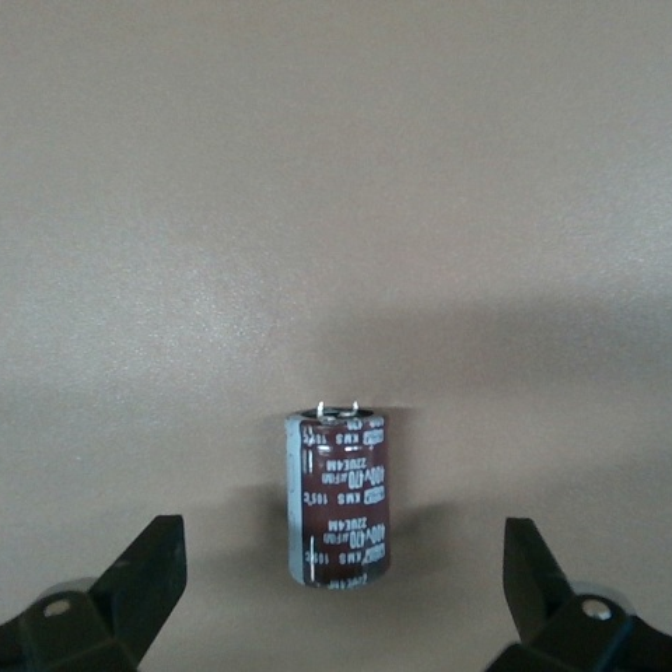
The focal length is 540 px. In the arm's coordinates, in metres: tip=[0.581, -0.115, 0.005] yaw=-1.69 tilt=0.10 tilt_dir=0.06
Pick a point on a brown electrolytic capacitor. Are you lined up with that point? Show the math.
Brown electrolytic capacitor: pixel (342, 496)
Going straight down, the gripper lands at: (344, 547)
Error right in the image ≈ 0.002 m
Error up in the image ≈ 0.020 m
Image right, in the arm's axes = (cos(yaw), sin(yaw)) = (cos(-1.69), sin(-1.69)) = (-0.119, -0.993)
Image up, in the arm's axes = (-sin(yaw), cos(yaw)) = (0.993, -0.119)
Move = error right × image right + error up × image up = 0.002 × (-0.119, -0.993) + 0.020 × (0.993, -0.119) = (0.020, -0.004) m
Goal = tip + move = (0.581, -0.115) + (0.020, -0.004) = (0.601, -0.119) m
Distance to move = √(0.020² + (-0.004)²) = 0.02040 m
Lined up (within 0.02 m)? 0.02040 ≥ 0.02, so no
